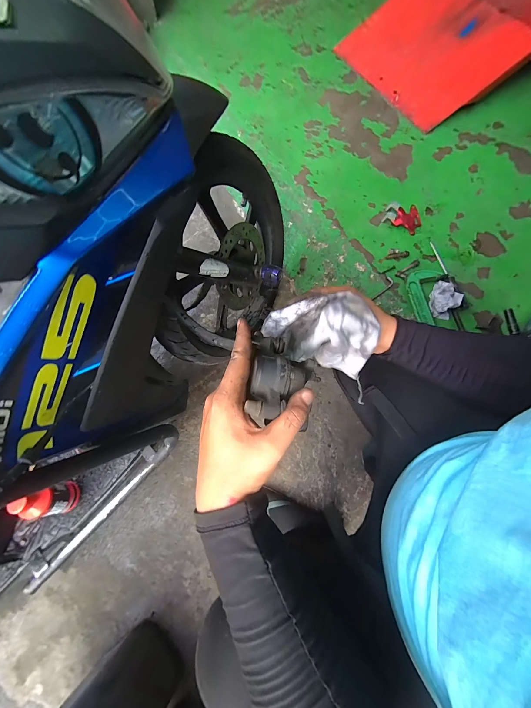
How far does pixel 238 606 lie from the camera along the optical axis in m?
0.21

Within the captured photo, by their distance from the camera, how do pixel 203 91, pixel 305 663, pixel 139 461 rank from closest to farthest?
pixel 305 663
pixel 203 91
pixel 139 461

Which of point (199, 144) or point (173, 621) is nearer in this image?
point (199, 144)

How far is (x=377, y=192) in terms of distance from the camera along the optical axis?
89.4 centimetres

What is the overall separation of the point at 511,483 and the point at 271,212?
0.68 m

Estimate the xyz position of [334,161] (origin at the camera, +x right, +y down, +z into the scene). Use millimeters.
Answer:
(240, -670, 945)

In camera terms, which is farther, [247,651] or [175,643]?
[175,643]

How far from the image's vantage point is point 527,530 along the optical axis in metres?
0.18

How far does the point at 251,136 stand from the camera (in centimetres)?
99.1

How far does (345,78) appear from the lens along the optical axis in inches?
42.66

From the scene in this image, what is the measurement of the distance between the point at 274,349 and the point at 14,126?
23.9 centimetres

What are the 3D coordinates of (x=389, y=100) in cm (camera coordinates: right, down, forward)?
(47.2, -96.7, 103.7)

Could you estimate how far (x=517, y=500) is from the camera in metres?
0.20

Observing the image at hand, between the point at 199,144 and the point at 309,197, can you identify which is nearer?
the point at 199,144

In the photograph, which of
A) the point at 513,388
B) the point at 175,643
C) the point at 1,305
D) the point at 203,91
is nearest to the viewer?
the point at 1,305

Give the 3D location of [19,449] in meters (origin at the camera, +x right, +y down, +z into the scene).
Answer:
(-0.246, 0.095, 0.267)

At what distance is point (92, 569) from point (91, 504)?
17.56 inches

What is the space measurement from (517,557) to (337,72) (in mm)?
1573

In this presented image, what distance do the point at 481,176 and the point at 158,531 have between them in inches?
61.17

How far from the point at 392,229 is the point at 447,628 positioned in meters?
0.93

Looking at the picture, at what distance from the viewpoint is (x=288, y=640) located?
0.20 m

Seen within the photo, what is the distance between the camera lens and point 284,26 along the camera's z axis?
119.0 centimetres

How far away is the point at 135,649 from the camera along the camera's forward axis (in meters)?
0.64
